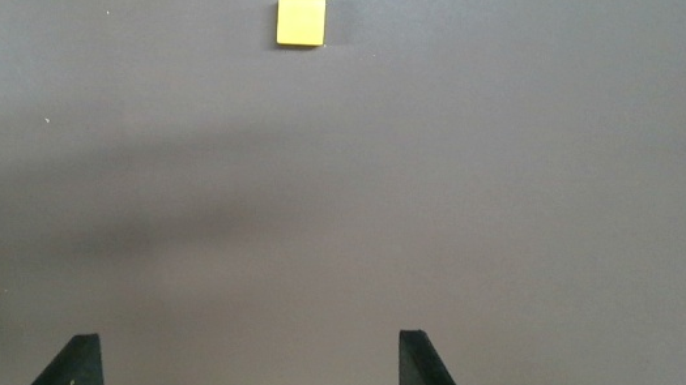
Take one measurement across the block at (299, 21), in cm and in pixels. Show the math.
Physical size ≈ 5.3 cm
Edges: (276, 21), (326, 21)
Size in pixels = 326 - 276 = 50 px
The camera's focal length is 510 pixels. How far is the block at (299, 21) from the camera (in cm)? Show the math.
Depth = focal length × physical size / size in pixels = 510 × 5.3 / 50 = 54.1 cm
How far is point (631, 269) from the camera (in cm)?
64.1
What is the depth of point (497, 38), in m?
0.587
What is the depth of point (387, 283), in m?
0.652
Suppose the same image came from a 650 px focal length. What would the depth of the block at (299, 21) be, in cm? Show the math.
Depth = focal length × physical size / size in pixels = 650 × 5.3 / 50 = 68.9 cm
